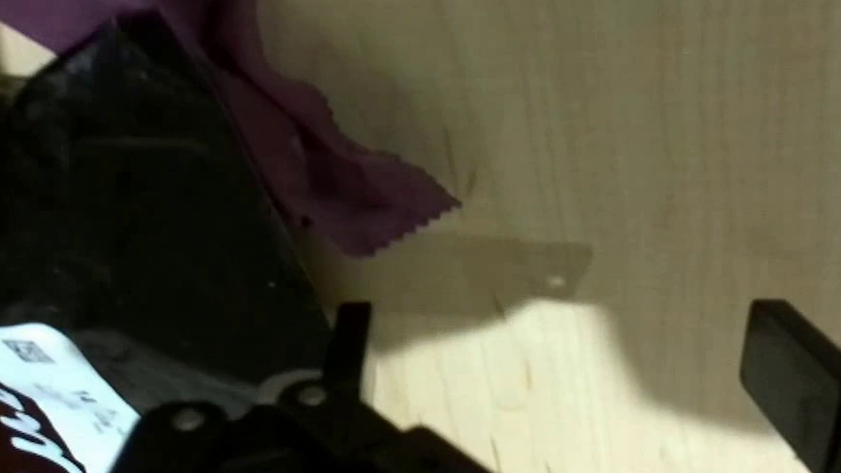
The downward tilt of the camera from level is 56°.
